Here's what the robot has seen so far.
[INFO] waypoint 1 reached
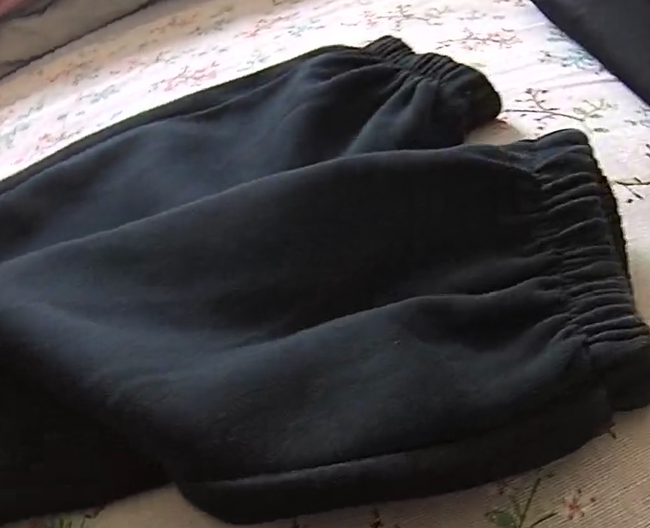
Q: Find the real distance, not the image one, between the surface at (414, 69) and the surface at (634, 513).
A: 250 mm.
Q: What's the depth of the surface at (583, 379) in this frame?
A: 158 mm.
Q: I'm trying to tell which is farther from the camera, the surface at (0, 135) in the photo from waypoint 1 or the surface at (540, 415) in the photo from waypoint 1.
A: The surface at (0, 135) in the photo from waypoint 1.
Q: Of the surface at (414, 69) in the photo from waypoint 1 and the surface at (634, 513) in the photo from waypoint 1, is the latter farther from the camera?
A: No.
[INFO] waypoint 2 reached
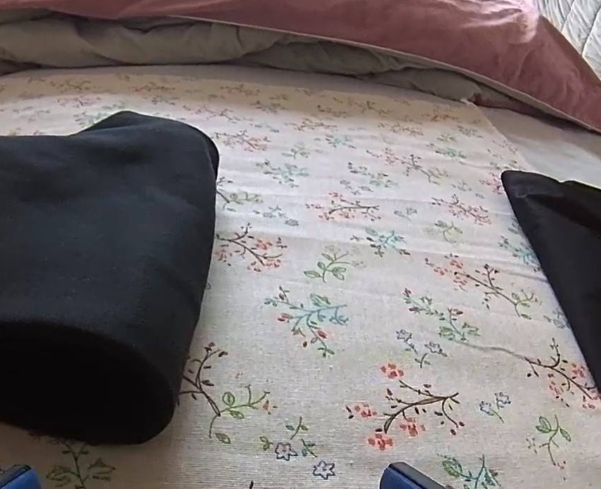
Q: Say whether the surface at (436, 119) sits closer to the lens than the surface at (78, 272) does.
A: No.
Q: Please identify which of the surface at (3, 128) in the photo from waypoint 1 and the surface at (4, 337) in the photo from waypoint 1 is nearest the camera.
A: The surface at (4, 337) in the photo from waypoint 1.
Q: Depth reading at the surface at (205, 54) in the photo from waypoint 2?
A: 745 mm.
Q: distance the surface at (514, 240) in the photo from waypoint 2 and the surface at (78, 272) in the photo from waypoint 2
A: 348 mm.
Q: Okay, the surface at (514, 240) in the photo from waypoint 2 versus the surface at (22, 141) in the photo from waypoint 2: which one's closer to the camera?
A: The surface at (22, 141) in the photo from waypoint 2.
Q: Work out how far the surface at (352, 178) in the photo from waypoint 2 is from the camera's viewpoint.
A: 466 mm.
